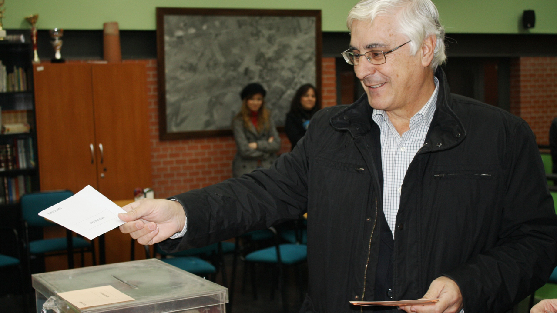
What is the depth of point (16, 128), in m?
4.949
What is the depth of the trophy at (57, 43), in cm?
505.9
